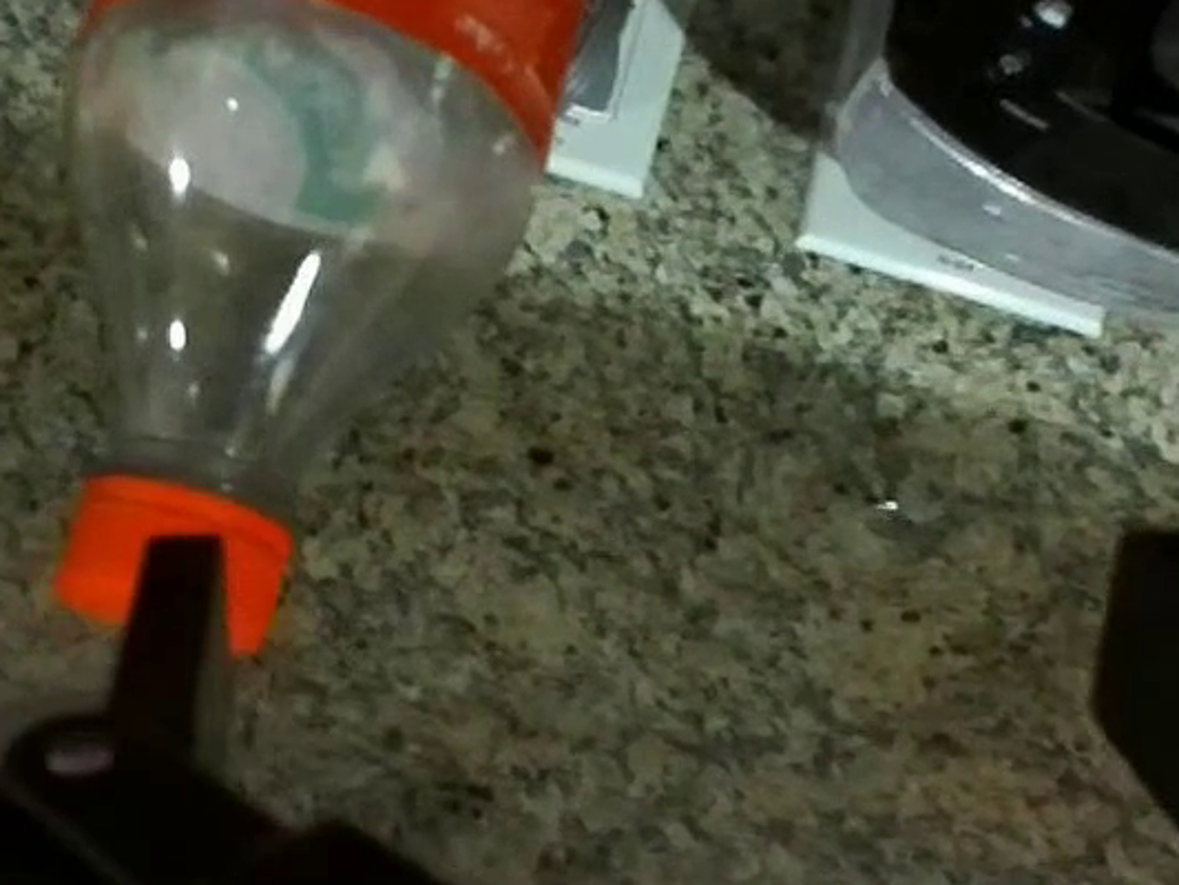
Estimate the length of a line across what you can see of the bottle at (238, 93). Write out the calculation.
Physical size ~ 6.7 cm
Opposite edges: (77, 48), (537, 177)
Apparent size = sqrt((537 - 77)**2 + (177 - 48)**2) = 478 px
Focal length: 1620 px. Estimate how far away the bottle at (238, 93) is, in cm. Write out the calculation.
Depth = focal length * physical size / apparent size = 1620 * 6.7 / 478 = 22.7 cm
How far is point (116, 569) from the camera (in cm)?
21.2
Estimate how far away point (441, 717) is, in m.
0.523
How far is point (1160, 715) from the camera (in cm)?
15.0
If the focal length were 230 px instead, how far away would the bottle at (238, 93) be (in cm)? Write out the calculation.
Depth = focal length * physical size / apparent size = 230 * 6.7 / 478 = 3.2 cm
